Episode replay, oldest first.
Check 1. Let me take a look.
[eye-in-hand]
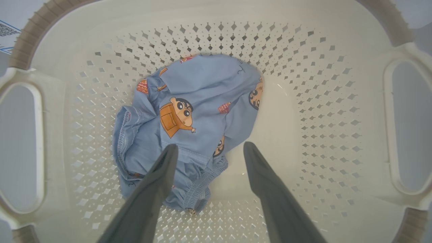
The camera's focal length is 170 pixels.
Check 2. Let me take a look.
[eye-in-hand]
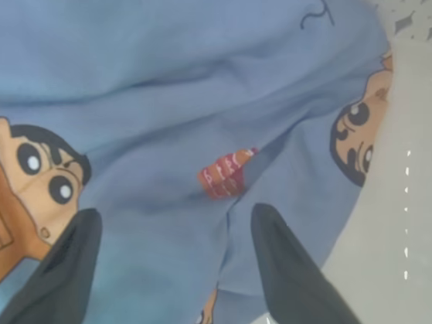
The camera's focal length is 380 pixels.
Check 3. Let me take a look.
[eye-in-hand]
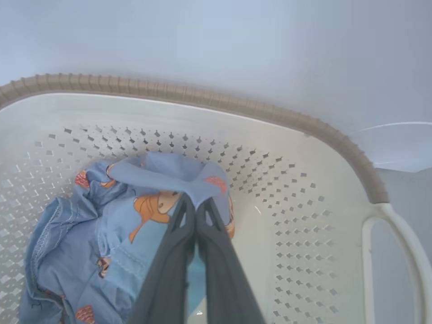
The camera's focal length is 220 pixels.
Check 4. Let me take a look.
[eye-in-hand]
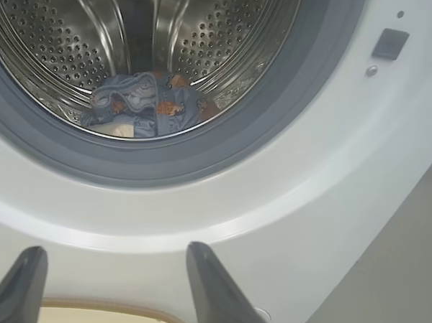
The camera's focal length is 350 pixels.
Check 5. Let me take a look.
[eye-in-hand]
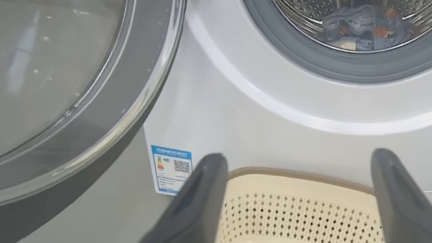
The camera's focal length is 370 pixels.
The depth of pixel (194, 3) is 468 millimetres.
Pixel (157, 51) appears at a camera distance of 324 millimetres.
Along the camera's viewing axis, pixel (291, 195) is 567 millimetres out.
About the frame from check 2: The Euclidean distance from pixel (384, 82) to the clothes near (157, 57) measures 75 millimetres.
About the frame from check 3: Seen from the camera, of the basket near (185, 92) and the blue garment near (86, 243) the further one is the blue garment.
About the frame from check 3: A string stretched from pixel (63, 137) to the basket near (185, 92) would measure 118 millimetres.
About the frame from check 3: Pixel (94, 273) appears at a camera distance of 179 millimetres.
